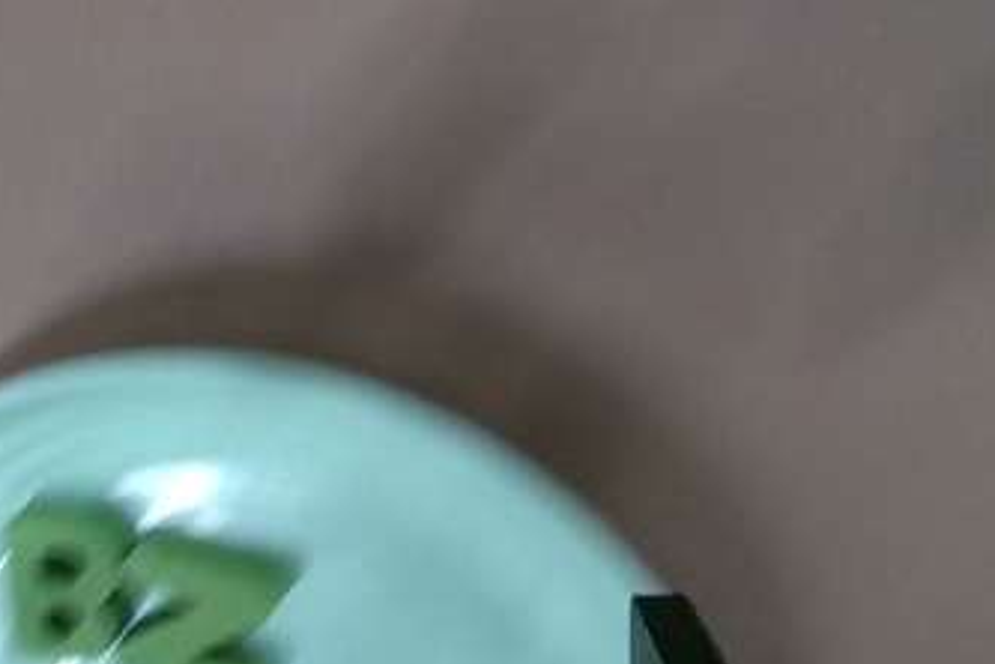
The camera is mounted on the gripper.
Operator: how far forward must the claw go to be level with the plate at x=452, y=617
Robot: 5.6cm.
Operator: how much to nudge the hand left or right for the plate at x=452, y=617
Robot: Right by 2.8cm.
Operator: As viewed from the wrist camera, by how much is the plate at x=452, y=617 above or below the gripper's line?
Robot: Down by 2.9cm.
